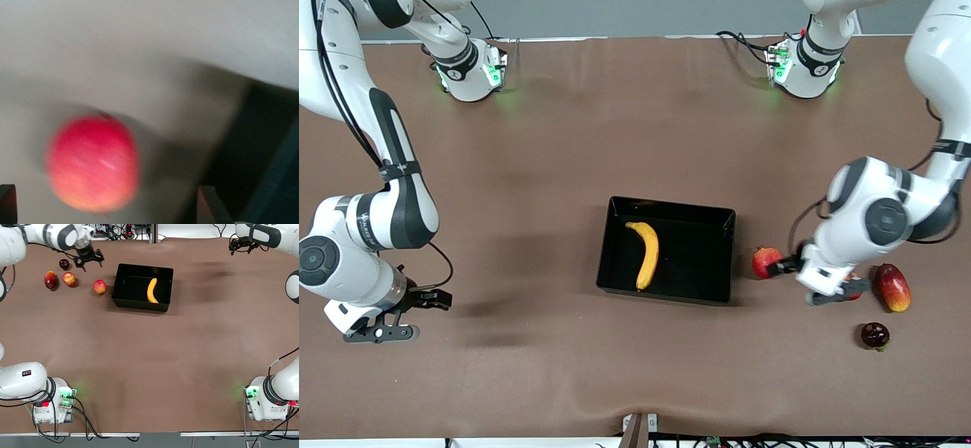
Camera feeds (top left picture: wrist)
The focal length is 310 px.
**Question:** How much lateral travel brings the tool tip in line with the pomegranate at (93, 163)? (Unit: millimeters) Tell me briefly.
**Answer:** 15 mm left.

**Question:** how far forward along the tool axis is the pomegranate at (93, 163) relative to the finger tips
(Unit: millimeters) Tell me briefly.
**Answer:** 67 mm ahead.

